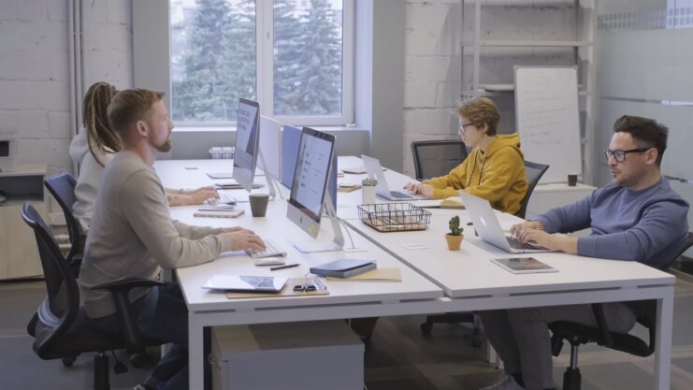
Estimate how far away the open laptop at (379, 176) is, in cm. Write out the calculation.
Endpoints: (362, 154), (414, 199)
Real span: about 32.6 cm
Apparent span = sqrt((414 - 362)^2 + (199 - 154)^2) = 69 px
Focal length: about 880 px
Depth = focal length * real span / apparent span = 880 * 32.6 / 69 = 415.8 cm
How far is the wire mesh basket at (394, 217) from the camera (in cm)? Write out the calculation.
Endpoints: (359, 218), (431, 215)
Real span: about 28.2 cm
Apparent span = sqrt((431 - 359)^2 + (218 - 215)^2) = 72 px
Depth = focal length * real span / apparent span = 880 * 28.2 / 72 = 344.7 cm
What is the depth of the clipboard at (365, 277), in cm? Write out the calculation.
Endpoints: (326, 277), (402, 277)
Real span: about 22.2 cm
Apparent span = 402 - 326 = 76 px
Depth = focal length * real span / apparent span = 880 * 22.2 / 76 = 257.1 cm
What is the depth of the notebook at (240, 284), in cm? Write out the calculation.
Endpoints: (206, 282), (285, 284)
Real span: about 22.3 cm
Apparent span = sqrt((285 - 206)^2 + (284 - 282)^2) = 79 px
Depth = focal length * real span / apparent span = 880 * 22.3 / 79 = 248.4 cm
